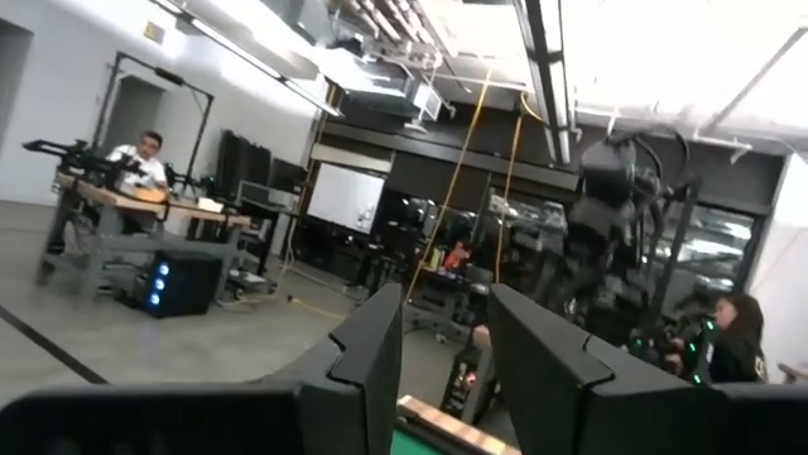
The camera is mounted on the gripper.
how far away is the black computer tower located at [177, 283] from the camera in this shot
Maybe 304.9 cm.
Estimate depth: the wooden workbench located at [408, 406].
Looks like 96.0 cm.
